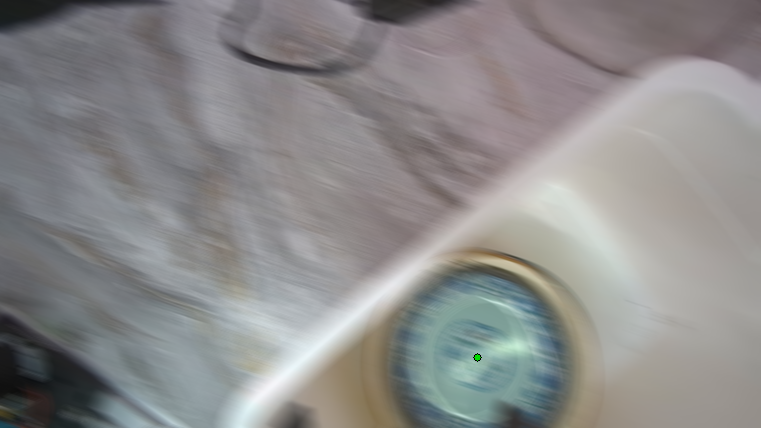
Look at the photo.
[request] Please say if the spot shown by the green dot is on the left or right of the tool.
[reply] right
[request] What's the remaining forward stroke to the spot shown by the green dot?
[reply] around 15.1 cm
